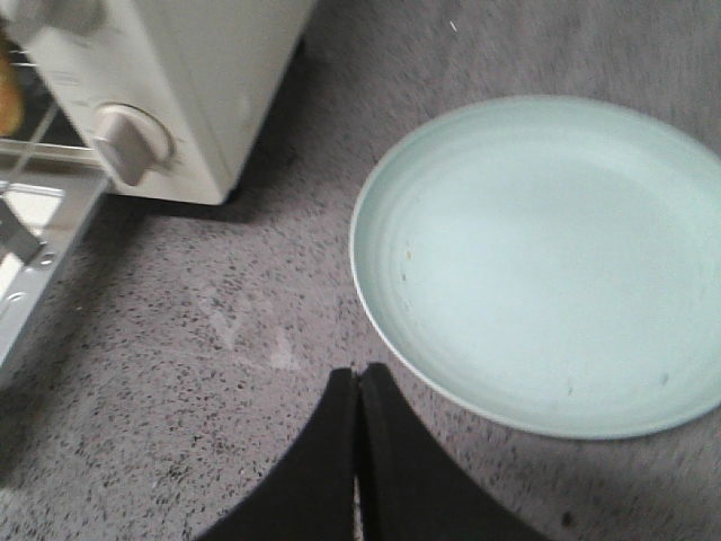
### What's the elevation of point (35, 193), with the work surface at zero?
1.3in

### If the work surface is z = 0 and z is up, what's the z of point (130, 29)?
5.3in

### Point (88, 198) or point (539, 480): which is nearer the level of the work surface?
Point (539, 480)

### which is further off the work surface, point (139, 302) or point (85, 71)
Point (85, 71)

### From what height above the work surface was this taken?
10.1in

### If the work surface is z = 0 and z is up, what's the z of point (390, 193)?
0.6in

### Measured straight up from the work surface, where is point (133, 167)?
2.8in

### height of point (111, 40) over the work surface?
5.1in

